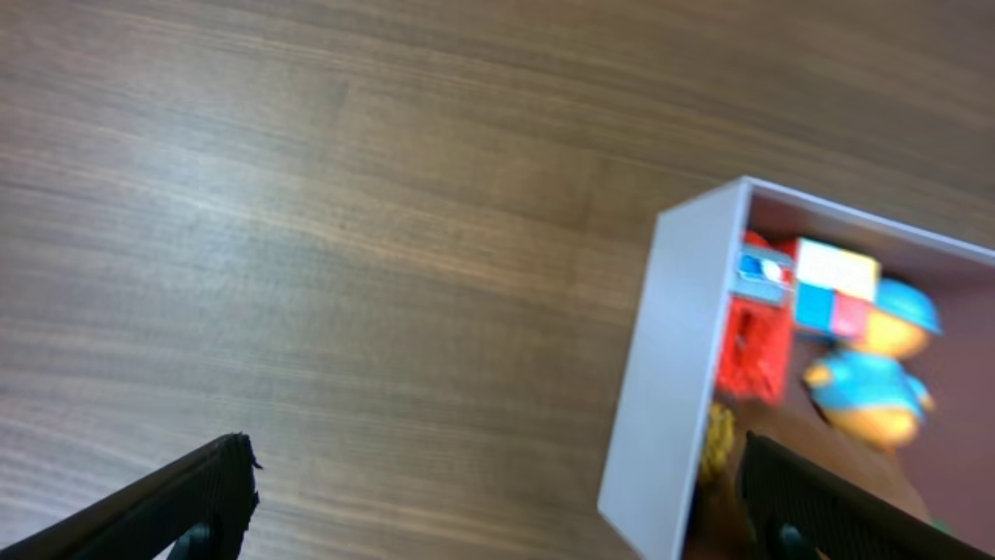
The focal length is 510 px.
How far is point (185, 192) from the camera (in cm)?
28.5
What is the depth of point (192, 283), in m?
0.282
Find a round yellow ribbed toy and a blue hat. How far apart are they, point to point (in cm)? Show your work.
Round yellow ribbed toy: at (720, 436), depth ≈ 29.3 cm
Blue hat: at (904, 302), depth ≈ 29.7 cm
Difference across the image ≈ 13.6 cm
Depth difference = 29.7 - 29.3 = 0.4 cm
Straight-line distance = √(difference across the image² + depth difference²) = √(13.6² + 0.4²) = 13.6 cm
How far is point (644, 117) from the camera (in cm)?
33.1
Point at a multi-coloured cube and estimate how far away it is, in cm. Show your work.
Location: (837, 273)
Opposite edges: (813, 331), (834, 246)
Apparent size = √((834 - 813)² + (331 - 246)²) = 88 px
True size ≈ 5.0 cm
Depth = focal length × true size / apparent size = 510 × 5.0 / 88 = 29.0 cm
